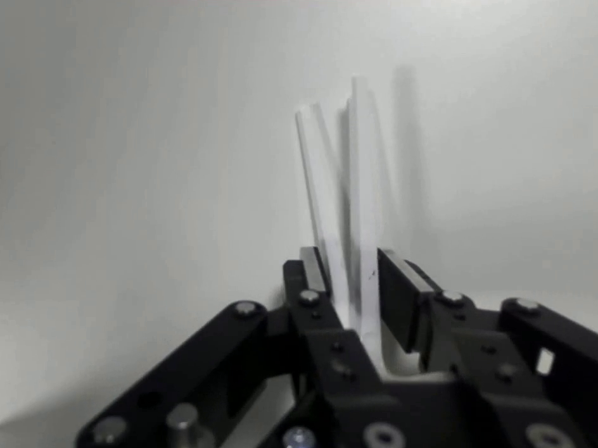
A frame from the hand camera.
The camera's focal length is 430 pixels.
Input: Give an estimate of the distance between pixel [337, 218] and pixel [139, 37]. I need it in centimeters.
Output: About 11.8 cm
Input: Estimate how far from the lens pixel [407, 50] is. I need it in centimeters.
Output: About 17.6 cm
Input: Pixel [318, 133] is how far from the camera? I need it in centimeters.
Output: About 17.8 cm
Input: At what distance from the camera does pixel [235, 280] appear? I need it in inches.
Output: About 7.1 in
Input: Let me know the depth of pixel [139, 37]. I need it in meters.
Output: About 0.187 m
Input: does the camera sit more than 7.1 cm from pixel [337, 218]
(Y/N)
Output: Y
